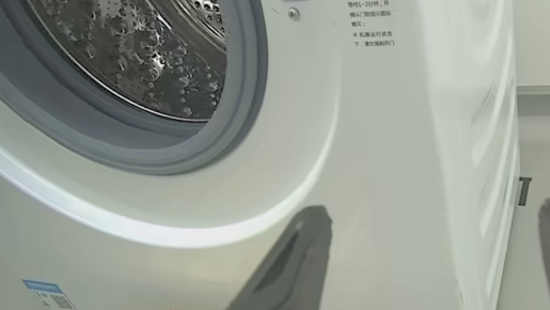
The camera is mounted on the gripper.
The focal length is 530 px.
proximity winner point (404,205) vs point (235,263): point (404,205)
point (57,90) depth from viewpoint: 59.5 centimetres
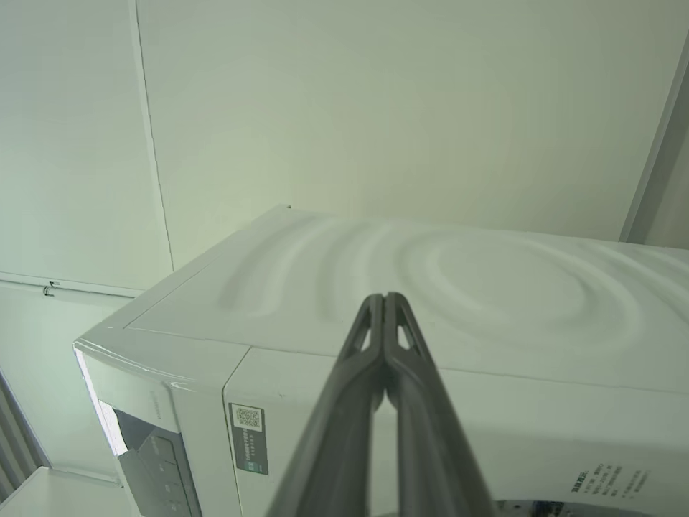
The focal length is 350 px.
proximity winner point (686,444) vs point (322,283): point (686,444)
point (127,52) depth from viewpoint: 72.3 centimetres
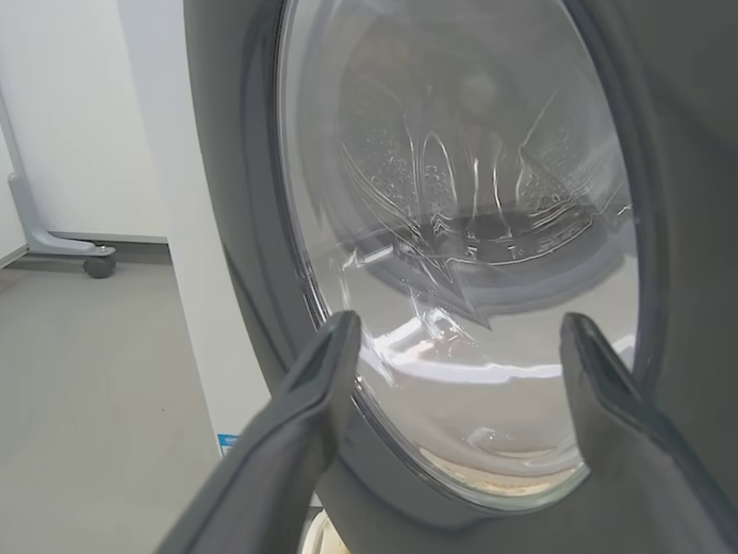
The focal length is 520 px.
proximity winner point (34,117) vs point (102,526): point (102,526)
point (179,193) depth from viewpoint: 47.3 centimetres
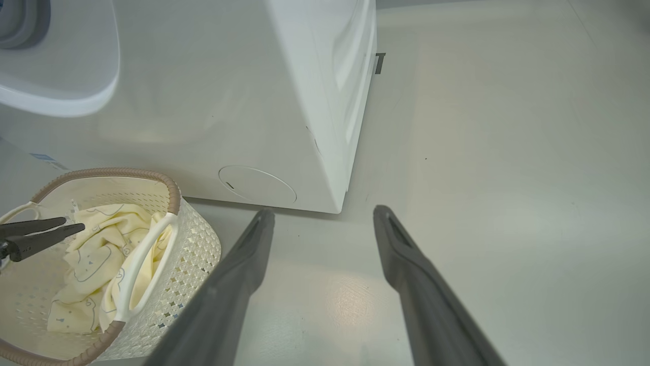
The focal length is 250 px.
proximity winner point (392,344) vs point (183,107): point (183,107)
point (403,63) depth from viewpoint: 54.8 centimetres
